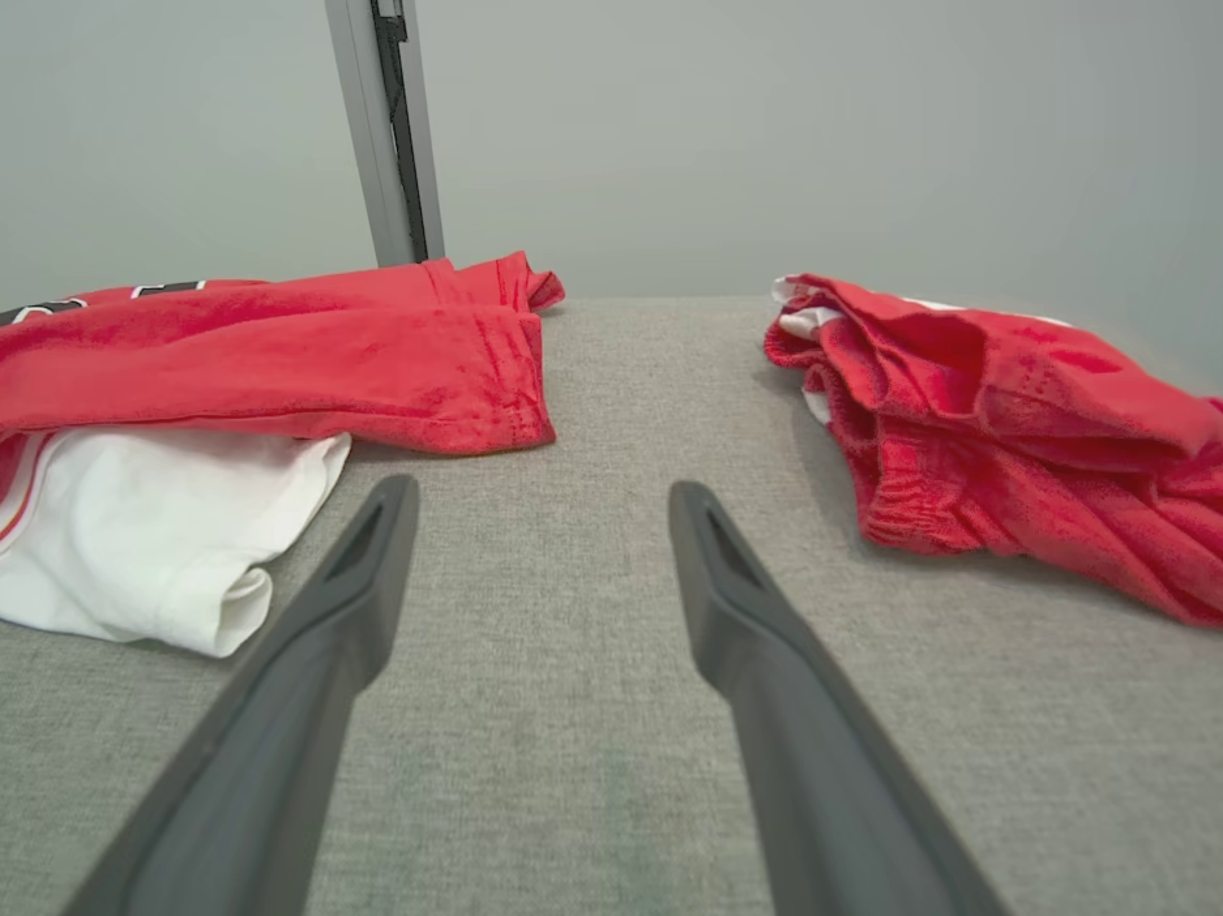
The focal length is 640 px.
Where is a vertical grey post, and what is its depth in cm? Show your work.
Pixel: (388, 165)
Opposite edges: (351, 134), (427, 120)
Apparent size = √((427 - 351)² + (134 - 120)²) = 77 px
Actual size ≈ 7.1 cm
Distance = focal length · actual size / apparent size = 640 · 7.1 / 77 = 59.0 cm
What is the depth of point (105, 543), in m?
0.172
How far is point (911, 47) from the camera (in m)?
0.533
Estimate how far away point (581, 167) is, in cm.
60.6
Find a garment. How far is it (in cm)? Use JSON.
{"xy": [1026, 452], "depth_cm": 17.4}
